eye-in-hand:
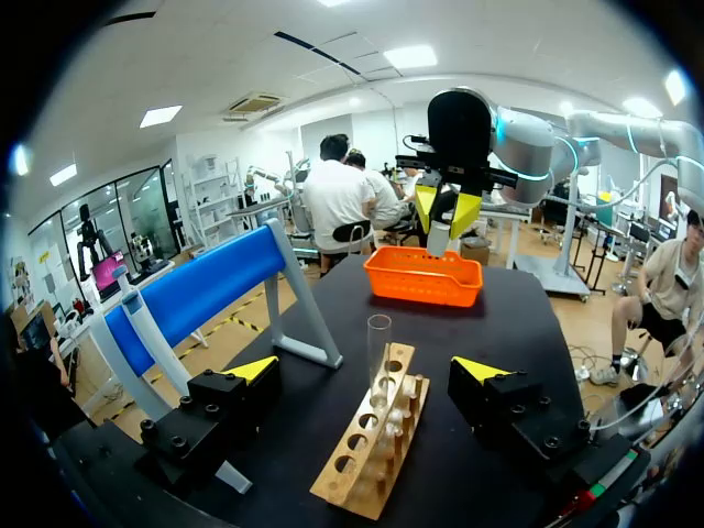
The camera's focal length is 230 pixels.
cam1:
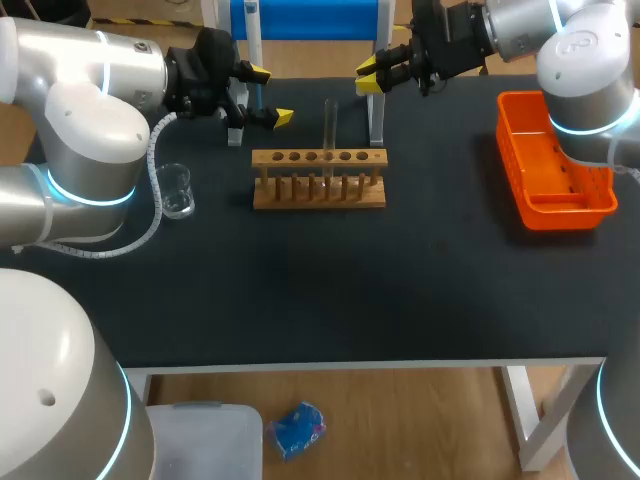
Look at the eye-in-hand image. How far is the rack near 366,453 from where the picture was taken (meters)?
0.19
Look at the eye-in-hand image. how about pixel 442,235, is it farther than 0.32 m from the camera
No.
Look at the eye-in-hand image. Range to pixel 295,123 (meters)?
4.92
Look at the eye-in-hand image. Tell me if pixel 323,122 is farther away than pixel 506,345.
Yes.
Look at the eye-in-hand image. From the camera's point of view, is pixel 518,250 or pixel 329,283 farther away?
pixel 518,250
